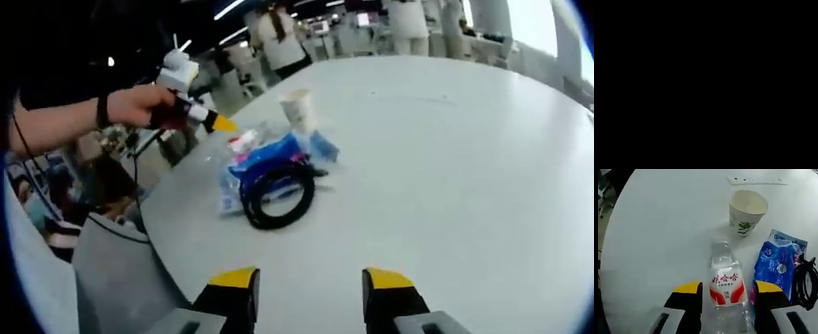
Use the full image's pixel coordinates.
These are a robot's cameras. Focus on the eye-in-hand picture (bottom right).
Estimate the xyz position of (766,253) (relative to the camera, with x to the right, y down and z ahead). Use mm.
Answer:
(107, 7, 189)

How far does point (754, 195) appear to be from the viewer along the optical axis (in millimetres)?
180

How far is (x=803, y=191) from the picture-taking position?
0.328 meters

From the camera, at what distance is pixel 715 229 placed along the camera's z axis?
24.1cm

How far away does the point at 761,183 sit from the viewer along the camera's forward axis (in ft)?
1.065

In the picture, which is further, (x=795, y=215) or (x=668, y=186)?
(x=668, y=186)

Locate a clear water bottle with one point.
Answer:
(726, 290)

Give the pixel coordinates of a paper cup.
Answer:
[747,211]

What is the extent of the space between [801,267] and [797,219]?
0.584 ft

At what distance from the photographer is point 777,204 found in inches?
10.92

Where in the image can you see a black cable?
(808,280)

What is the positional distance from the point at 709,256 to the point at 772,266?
0.118m

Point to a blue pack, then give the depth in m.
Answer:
(777, 264), 0.177 m

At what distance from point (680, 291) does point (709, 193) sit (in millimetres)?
284

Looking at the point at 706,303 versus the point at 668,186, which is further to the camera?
the point at 668,186

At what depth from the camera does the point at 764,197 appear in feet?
0.952

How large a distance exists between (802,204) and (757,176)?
8.44 inches

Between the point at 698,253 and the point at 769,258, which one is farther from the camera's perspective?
the point at 698,253

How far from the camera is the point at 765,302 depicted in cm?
6.7

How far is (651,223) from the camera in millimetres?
253

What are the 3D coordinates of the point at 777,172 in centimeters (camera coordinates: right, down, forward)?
(34.2, -39.8, 38.7)
